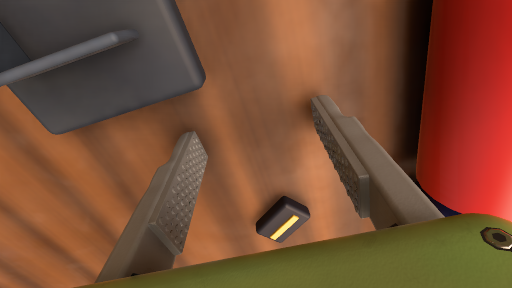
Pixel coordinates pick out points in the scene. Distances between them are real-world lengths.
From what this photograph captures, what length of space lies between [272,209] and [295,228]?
2.5cm

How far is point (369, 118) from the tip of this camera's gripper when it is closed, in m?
0.076

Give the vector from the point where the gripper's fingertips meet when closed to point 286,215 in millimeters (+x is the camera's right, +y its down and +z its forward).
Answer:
(24, 67, 25)

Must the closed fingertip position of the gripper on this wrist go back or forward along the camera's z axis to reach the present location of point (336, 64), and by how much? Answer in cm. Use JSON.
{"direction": "back", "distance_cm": 1.9}

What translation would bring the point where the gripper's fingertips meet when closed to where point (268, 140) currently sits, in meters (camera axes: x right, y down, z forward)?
(0.009, 0.010, 0.004)

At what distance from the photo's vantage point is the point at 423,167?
0.446 ft

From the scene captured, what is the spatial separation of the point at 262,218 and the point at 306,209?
0.037 metres

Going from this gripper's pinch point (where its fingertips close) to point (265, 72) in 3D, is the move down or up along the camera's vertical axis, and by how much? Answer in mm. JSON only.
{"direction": "up", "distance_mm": 29}

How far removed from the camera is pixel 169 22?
0.095 m

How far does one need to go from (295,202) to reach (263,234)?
3.8 cm

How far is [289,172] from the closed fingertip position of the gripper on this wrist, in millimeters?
46

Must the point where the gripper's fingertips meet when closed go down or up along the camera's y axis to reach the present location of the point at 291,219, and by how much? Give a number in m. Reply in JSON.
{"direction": "down", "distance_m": 0.070}

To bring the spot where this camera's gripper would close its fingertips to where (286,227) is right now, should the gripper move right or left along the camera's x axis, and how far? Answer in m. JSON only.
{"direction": "right", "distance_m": 0.025}

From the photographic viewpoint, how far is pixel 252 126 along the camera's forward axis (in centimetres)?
14.3

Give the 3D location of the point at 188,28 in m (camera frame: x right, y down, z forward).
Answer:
(-0.034, -0.059, 0.112)

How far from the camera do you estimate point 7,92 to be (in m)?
0.122

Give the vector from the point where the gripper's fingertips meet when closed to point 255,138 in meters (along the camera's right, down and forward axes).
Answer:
(0.000, 0.008, 0.002)

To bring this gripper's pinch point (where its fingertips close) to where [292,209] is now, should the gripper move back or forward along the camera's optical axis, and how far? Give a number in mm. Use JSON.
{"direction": "forward", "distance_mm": 23}

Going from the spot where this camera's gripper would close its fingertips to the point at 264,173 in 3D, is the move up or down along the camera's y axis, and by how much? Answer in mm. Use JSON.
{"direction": "down", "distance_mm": 34}

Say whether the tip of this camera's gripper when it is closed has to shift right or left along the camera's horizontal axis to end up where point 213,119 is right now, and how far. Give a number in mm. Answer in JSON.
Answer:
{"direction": "left", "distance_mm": 26}
